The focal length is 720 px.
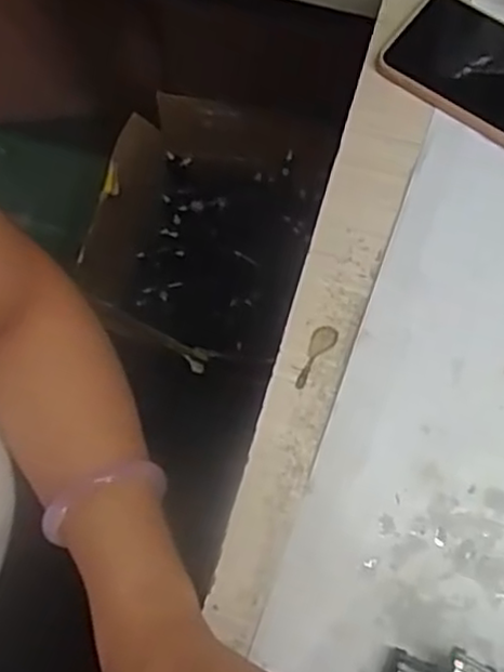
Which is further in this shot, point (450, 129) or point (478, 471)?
point (450, 129)

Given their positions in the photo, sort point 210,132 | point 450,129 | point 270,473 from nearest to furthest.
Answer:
1. point 270,473
2. point 450,129
3. point 210,132

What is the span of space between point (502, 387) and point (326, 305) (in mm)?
110

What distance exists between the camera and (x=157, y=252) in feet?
3.064

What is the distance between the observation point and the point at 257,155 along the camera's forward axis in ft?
2.925

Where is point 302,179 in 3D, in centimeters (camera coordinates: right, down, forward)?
(6.5, -19.5, 89.6)

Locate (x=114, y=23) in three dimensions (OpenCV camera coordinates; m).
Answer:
(-0.168, -0.389, 0.921)

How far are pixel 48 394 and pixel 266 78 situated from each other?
2.085 feet

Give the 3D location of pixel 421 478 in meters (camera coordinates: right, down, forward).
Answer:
(0.091, 0.077, 0.382)

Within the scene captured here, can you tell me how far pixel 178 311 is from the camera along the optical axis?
924 millimetres

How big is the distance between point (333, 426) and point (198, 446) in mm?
289

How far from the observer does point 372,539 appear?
37.5 centimetres

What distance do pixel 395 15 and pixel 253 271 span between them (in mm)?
470

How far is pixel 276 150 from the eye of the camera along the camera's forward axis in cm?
87.7

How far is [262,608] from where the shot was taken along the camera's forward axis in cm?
37.2

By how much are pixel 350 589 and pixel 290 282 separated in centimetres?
57.0

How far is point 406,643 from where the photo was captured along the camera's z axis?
354 millimetres

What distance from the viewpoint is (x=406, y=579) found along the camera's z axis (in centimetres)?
36.7

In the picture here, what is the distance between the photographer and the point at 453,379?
0.392 metres

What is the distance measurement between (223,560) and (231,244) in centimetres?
58.1

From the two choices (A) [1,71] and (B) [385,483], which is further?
(A) [1,71]

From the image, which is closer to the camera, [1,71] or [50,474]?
[50,474]

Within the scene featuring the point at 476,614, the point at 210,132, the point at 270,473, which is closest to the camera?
the point at 476,614
